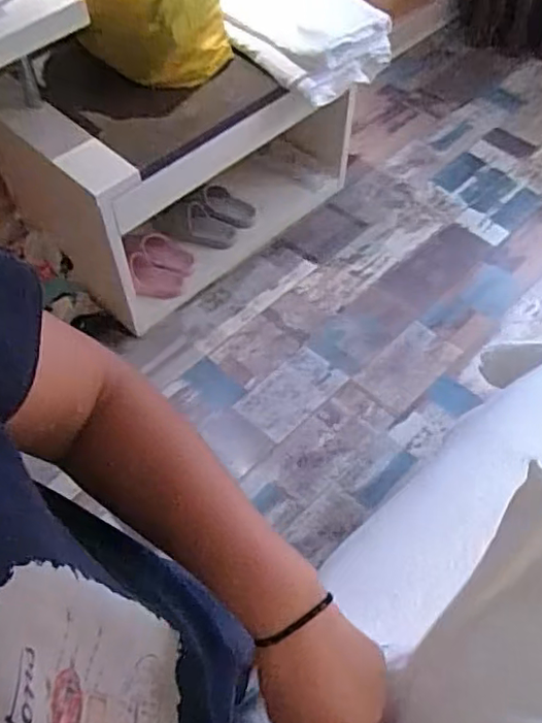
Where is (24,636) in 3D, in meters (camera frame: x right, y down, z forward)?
(-0.097, 0.109, 0.240)

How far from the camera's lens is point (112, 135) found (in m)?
1.29

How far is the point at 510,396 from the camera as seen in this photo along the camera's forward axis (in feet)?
3.69

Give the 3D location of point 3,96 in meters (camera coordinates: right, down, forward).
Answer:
(-0.511, -0.498, 1.297)

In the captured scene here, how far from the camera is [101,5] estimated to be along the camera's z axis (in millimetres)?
1188

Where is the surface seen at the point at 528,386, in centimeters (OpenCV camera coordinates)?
(45.6, 4.7, 111.1)

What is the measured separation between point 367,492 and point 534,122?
1.31 metres

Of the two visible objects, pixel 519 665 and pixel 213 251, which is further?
pixel 213 251

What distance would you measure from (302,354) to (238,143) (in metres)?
0.49

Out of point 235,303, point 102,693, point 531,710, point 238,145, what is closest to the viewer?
point 102,693

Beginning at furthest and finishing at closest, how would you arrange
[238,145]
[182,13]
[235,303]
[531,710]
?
[235,303]
[238,145]
[182,13]
[531,710]

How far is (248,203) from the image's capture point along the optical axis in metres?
1.73

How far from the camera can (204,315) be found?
1612mm

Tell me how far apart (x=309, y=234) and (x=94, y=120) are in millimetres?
637

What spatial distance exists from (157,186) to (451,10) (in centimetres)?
142.7

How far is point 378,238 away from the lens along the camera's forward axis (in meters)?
1.76

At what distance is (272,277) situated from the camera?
1685 mm

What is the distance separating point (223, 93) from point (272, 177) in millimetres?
418

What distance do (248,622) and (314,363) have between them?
1.21m

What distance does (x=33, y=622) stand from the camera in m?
0.25

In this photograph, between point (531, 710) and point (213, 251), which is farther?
point (213, 251)

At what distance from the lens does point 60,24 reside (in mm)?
1141

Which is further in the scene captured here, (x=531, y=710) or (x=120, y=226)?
(x=120, y=226)
